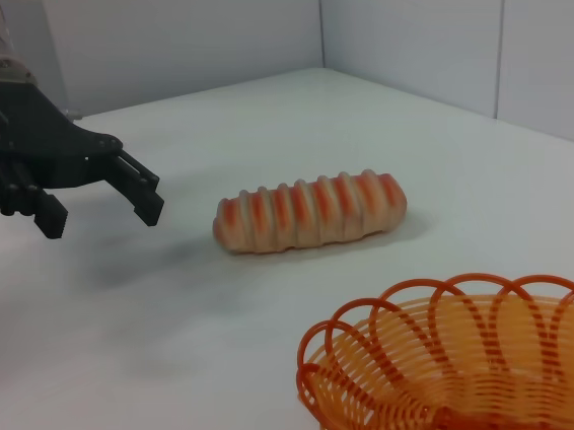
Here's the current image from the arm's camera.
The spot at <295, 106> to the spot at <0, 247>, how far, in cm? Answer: Roughly 43.0 cm
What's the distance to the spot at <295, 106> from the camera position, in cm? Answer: Roughly 83.2 cm
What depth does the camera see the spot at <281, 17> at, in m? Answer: Roughly 0.995 m
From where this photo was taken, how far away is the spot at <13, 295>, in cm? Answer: Roughly 45.6 cm
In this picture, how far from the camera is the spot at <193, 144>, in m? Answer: Roughly 0.733 m
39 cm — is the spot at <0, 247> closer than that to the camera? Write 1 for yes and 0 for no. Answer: 0
